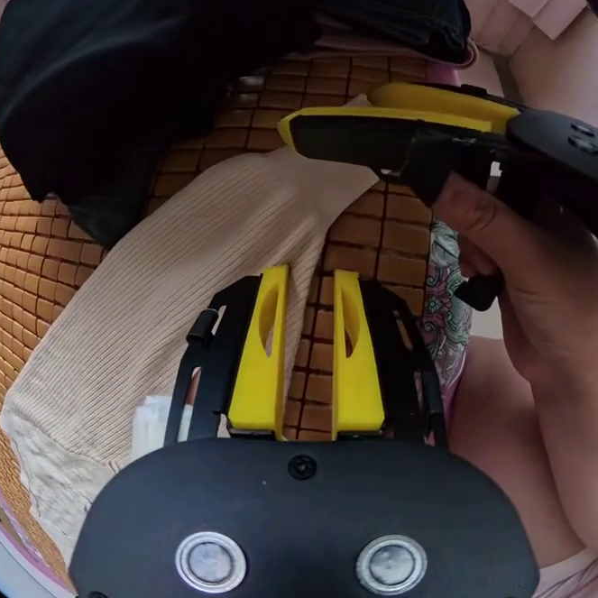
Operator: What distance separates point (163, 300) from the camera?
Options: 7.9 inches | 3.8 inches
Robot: 7.9 inches
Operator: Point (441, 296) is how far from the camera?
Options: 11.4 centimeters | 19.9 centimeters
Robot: 19.9 centimeters
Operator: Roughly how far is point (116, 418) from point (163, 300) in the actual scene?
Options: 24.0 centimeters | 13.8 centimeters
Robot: 13.8 centimeters
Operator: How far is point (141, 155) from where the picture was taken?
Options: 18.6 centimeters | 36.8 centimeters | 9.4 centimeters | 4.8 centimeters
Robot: 18.6 centimeters
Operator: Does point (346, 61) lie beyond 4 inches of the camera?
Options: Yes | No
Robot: Yes
